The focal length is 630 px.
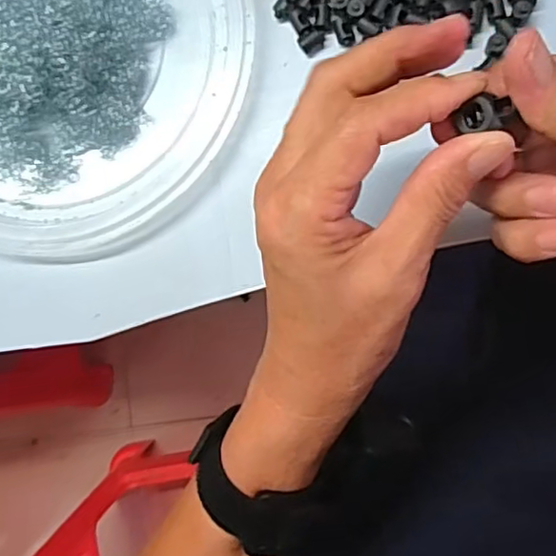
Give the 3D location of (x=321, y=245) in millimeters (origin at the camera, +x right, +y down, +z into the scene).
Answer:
(15, -12, 211)

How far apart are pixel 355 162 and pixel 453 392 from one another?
0.319m

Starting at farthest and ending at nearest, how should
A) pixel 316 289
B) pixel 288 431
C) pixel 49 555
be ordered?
pixel 49 555
pixel 288 431
pixel 316 289

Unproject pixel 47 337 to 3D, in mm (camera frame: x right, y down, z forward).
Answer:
(-129, 31, 362)

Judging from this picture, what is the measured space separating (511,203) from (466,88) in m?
0.050

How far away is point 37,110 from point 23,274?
0.090 m

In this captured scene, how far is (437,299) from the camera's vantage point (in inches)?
18.78

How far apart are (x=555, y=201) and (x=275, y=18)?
194 mm

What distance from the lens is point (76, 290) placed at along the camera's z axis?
1.158 ft

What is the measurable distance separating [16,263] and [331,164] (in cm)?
22.1

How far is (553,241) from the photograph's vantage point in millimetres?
223

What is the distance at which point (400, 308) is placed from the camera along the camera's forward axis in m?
0.222

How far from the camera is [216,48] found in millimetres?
342

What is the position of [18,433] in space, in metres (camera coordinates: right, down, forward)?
(-0.458, 0.268, 1.158)

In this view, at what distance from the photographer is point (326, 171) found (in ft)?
0.668

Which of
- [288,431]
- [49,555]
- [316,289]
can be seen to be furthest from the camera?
[49,555]

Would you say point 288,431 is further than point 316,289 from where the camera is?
Yes

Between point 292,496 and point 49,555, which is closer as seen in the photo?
point 292,496

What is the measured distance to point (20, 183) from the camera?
0.357 m

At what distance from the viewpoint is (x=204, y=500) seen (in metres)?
0.277

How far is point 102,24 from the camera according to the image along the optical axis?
0.329m

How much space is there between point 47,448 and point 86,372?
0.221 metres

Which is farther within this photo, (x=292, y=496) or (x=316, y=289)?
(x=292, y=496)
